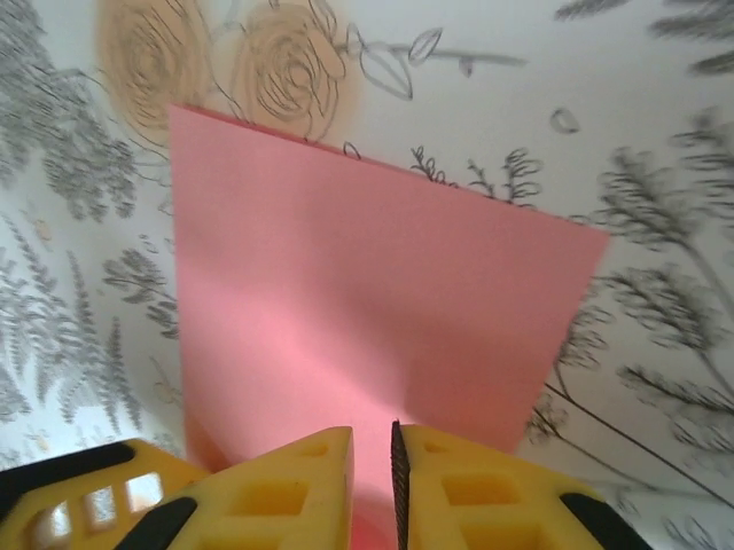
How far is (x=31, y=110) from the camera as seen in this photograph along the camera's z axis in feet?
0.452

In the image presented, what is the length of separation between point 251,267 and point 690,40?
92 mm

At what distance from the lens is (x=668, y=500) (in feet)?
0.250

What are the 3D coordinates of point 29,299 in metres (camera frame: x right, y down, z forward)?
(-0.142, 0.010, 0.185)

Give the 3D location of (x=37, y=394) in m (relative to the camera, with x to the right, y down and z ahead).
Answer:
(-0.163, 0.059, 0.217)

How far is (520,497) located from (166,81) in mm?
112

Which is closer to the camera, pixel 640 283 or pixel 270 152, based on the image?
pixel 640 283

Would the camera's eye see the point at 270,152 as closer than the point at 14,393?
Yes

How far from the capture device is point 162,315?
0.450 feet

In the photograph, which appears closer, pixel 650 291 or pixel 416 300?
pixel 650 291

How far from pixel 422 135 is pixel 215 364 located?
9.2 cm

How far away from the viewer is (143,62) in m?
0.106

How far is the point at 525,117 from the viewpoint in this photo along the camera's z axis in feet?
0.224

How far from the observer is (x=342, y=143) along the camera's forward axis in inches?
3.39

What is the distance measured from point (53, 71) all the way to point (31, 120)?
0.024 m

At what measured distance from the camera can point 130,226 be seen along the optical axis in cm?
13.0

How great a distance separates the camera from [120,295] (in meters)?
0.146

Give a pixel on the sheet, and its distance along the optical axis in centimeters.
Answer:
[367, 275], 9.3 centimeters
